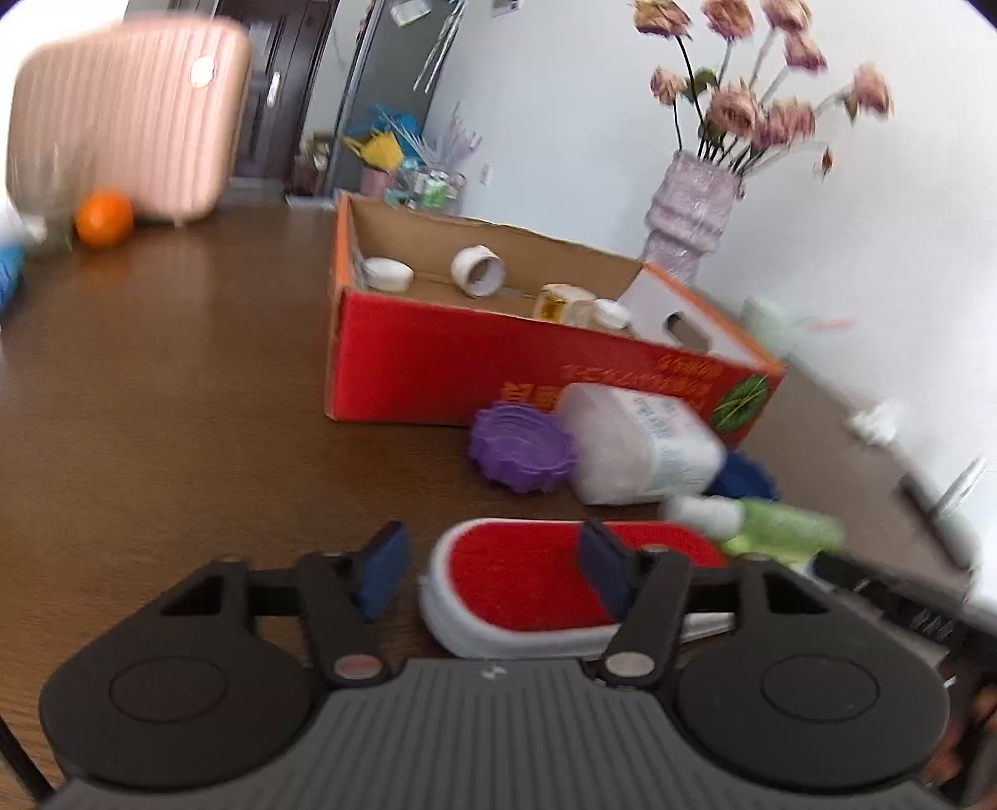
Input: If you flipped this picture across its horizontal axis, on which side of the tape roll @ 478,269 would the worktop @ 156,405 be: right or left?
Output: left
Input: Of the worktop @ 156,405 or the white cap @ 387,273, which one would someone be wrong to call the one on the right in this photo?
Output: the worktop
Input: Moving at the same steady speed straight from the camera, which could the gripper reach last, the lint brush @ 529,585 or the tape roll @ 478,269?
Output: the tape roll
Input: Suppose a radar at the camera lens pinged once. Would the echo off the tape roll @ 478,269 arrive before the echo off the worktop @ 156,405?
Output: no
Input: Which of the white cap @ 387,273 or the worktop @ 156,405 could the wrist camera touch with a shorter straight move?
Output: the worktop
